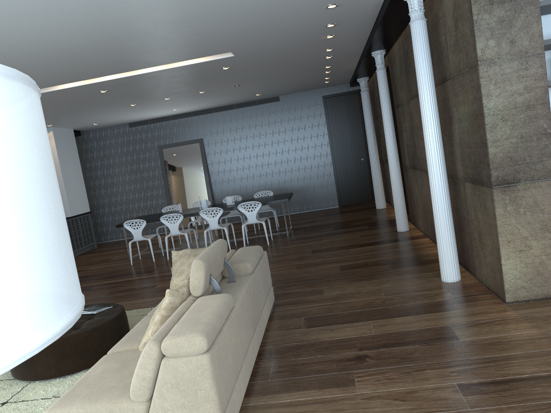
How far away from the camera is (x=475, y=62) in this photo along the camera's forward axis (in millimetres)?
3850

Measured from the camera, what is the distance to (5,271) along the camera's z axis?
0.57m

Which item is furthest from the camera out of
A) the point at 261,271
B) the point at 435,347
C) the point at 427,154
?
the point at 427,154

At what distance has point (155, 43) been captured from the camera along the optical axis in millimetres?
5333

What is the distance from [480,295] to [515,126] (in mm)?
1538

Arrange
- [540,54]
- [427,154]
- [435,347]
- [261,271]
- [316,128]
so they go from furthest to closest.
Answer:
[316,128] > [427,154] > [261,271] > [540,54] > [435,347]

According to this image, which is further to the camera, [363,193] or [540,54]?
[363,193]

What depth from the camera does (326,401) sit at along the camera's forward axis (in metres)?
2.96

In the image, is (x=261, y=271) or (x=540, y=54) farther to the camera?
(x=261, y=271)

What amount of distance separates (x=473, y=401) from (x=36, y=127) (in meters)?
2.78

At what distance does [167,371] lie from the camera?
2.53 metres

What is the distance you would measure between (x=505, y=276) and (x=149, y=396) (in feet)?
9.82

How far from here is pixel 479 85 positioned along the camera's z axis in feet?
12.6

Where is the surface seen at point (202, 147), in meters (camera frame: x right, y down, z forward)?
(-1.88, -1.53, 12.24)

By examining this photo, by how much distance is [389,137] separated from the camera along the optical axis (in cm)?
761

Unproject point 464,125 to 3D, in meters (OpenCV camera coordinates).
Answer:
(1.75, -0.75, 4.42)

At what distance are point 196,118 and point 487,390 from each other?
414 inches

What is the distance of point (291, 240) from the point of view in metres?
8.63

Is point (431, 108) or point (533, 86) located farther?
point (431, 108)

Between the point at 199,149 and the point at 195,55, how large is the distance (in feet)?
20.2

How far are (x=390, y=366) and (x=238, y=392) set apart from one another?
3.52ft

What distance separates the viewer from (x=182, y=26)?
4845mm

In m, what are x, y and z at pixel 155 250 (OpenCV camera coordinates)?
(-2.52, 0.92, 10.05)
